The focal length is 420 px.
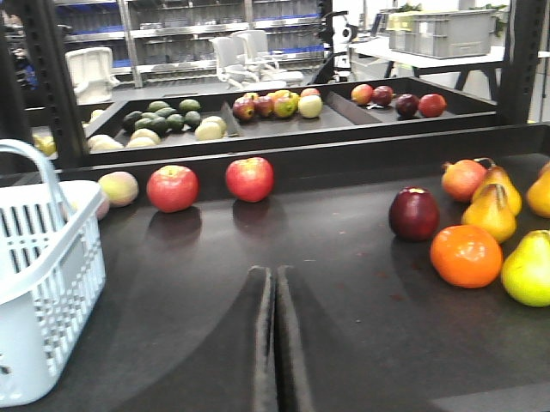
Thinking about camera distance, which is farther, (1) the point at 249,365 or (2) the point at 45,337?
(2) the point at 45,337

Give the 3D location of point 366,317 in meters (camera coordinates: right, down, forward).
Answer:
(0.113, 0.150, 0.518)

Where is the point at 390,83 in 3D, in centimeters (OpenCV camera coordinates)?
(46.9, -44.4, 170.6)

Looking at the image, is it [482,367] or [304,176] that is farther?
[304,176]

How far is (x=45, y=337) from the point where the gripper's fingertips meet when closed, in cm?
39.6

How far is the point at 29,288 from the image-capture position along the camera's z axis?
0.381 m

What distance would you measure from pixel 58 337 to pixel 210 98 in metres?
1.347

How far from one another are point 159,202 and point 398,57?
202.9cm

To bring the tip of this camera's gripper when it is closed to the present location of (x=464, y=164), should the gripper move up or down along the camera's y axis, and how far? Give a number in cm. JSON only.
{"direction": "up", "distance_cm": 8.4}

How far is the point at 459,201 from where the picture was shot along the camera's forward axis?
0.788m

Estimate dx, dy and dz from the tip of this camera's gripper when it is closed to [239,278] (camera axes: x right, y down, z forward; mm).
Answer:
(-50, 93, 497)

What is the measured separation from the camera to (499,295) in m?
0.539

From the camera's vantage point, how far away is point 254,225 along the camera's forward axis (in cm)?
77.2

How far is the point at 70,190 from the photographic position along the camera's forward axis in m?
0.597

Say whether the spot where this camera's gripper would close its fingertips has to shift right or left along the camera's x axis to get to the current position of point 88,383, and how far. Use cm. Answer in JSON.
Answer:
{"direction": "left", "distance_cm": 19.6}

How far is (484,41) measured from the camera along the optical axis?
2.139 metres

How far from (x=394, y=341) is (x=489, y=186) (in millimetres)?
304

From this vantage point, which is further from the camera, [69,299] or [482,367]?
[69,299]

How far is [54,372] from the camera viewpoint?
0.442 meters

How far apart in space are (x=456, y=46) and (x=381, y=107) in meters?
0.884

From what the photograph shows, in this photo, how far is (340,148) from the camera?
96.2 cm

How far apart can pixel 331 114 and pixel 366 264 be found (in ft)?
3.276

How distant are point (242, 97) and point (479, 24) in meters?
1.334

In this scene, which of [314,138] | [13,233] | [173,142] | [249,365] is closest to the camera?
[249,365]

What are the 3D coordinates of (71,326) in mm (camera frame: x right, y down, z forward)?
(-229, 151, 487)

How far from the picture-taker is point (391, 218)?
0.673 m

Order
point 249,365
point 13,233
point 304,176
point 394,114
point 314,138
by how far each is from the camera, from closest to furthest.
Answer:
point 249,365 < point 13,233 < point 304,176 < point 314,138 < point 394,114
